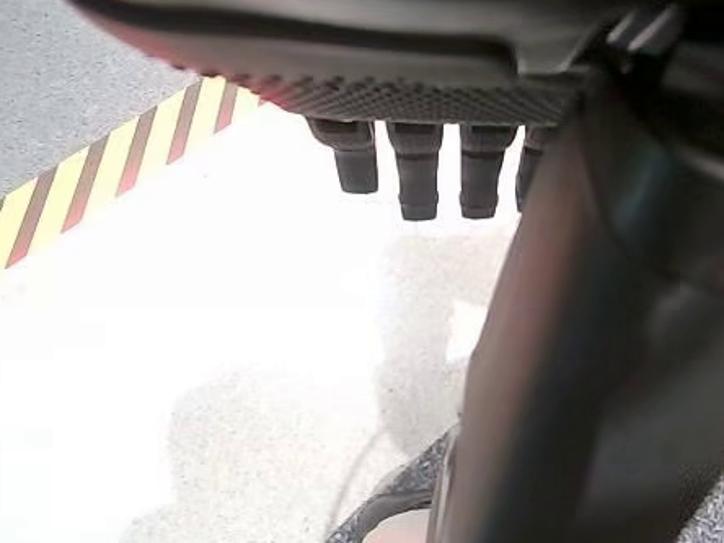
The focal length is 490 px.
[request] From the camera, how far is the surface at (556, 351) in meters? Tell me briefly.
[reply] Maybe 0.060 m.
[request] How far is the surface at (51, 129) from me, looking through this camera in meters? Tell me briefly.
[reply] 0.605 m.
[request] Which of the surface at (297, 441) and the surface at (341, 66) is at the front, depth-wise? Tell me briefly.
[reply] The surface at (341, 66) is nearer.
